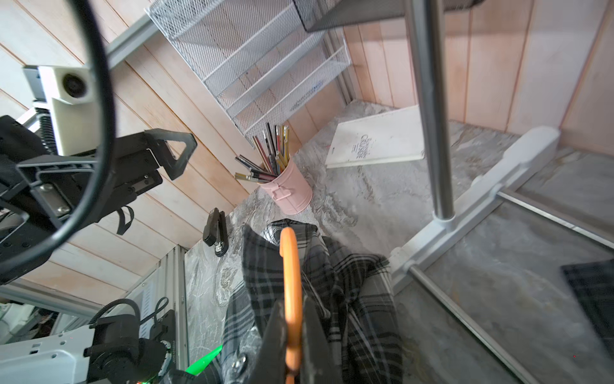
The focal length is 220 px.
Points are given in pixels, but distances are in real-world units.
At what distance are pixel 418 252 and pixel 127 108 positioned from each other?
658 millimetres

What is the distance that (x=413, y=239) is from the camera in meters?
0.311

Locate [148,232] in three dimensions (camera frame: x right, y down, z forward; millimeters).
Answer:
(-440, 121, 648)

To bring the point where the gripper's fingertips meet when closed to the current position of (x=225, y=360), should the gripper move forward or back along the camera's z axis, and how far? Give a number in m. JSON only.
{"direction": "forward", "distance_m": 0.041}

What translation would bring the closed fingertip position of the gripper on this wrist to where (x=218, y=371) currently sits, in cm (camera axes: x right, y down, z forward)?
(-9.3, 15.5, 16.5)

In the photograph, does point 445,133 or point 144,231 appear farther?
point 144,231

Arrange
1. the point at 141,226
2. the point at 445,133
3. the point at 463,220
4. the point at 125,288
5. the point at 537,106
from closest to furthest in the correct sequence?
the point at 445,133
the point at 463,220
the point at 537,106
the point at 141,226
the point at 125,288

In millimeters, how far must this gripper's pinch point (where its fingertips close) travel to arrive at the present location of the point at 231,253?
497

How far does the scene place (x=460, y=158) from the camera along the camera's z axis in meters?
0.394

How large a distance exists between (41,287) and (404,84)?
107.9 centimetres

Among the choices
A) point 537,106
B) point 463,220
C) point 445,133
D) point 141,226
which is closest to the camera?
point 445,133

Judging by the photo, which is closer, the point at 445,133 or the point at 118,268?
the point at 445,133

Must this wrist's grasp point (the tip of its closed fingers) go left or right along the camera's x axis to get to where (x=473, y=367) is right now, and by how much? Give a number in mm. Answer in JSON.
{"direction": "right", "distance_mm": 199}

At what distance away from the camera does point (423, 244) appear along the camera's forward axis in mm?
299

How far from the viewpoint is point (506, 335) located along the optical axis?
0.241 metres

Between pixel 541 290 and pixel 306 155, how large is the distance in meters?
0.511

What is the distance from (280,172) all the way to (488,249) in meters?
0.368

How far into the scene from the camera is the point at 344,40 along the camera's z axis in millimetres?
554

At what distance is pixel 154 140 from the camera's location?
10.05 inches

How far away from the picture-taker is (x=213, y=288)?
51.2 centimetres

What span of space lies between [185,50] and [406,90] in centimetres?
51.8

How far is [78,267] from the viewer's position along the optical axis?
0.608 metres

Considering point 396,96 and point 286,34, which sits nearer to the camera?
point 286,34

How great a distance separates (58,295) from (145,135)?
0.696m

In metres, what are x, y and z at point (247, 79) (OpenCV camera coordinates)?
(-0.117, -0.253, 0.530)

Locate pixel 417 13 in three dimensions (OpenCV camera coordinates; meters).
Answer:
(0.083, -0.111, 0.144)

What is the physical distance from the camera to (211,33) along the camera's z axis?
469 mm
